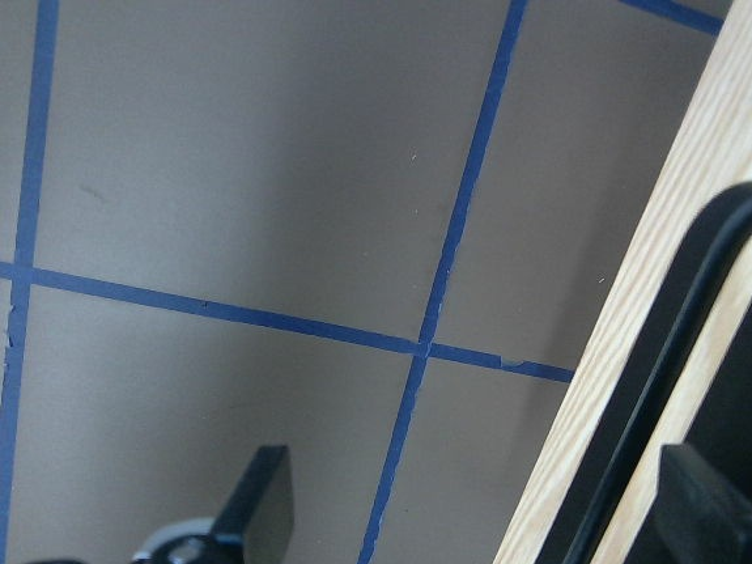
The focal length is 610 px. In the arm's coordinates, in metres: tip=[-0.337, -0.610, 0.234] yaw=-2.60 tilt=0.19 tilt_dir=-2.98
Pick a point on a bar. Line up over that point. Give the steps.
Bar: pixel (654, 393)
Spot straight below the gripper: (389, 274)
Error right in the image ≈ 0.032 m
Error up in the image ≈ 0.028 m (as if seen from straight overhead; perspective puts the point's pixel below the landing spot)
Image right, in the arm's axes = (cos(yaw), sin(yaw)) = (cos(-2.60), sin(-2.60)) = (-0.857, -0.516)
Image up, in the arm's axes = (-sin(yaw), cos(yaw)) = (0.516, -0.857)
Move = error right × image right + error up × image up = 0.032 × (-0.857, -0.516) + 0.028 × (0.516, -0.857) = (-0.013, -0.041) m
Goal = tip + move = (-0.337, -0.610) + (-0.013, -0.041) = (-0.350, -0.651) m
Length of the move = √((-0.013)² + (-0.041)²) = 0.043 m
Lined up already (within 0.02 m)? 0.043 ≥ 0.02, so no
